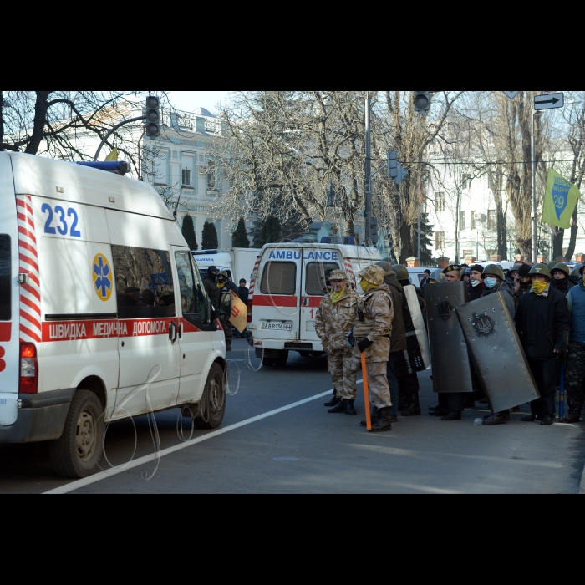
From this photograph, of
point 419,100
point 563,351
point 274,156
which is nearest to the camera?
point 563,351

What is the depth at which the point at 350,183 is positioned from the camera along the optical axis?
3725 cm

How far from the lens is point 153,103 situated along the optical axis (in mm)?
16859

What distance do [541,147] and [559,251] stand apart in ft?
21.8

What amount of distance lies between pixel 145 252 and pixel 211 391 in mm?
2076

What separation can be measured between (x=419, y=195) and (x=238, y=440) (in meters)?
29.1

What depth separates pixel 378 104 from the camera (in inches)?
1441

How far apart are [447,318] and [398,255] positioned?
92.7ft

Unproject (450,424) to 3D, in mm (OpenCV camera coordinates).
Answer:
(1876, 1567, 10438)

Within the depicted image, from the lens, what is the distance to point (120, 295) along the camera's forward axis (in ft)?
25.5

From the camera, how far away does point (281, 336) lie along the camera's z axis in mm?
15961

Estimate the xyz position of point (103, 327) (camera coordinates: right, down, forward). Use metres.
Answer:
(-1.60, 0.29, 7.41)

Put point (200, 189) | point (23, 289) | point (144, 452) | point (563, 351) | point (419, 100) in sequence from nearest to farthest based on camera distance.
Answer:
1. point (23, 289)
2. point (144, 452)
3. point (563, 351)
4. point (419, 100)
5. point (200, 189)

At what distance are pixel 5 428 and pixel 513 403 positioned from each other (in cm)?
604

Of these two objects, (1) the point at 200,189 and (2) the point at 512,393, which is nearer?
(2) the point at 512,393

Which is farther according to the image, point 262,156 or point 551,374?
point 262,156

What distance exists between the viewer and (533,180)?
36594 millimetres

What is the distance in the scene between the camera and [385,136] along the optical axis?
122ft

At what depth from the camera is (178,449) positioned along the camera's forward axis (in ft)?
28.3

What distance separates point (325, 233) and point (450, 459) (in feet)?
67.0

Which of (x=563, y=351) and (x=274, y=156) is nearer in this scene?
(x=563, y=351)

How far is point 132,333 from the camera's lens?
7.91 metres

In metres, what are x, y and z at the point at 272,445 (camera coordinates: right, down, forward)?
(-0.21, 1.55, 8.86)
